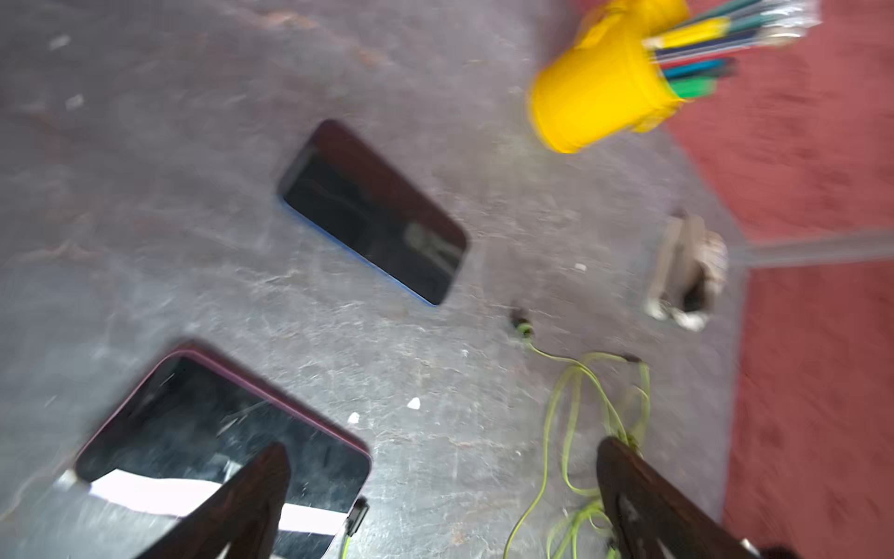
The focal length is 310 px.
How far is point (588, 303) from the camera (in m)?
0.368
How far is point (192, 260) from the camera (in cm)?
18.8
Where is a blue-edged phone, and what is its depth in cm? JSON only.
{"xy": [340, 185], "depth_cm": 22.3}
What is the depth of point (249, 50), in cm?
20.9
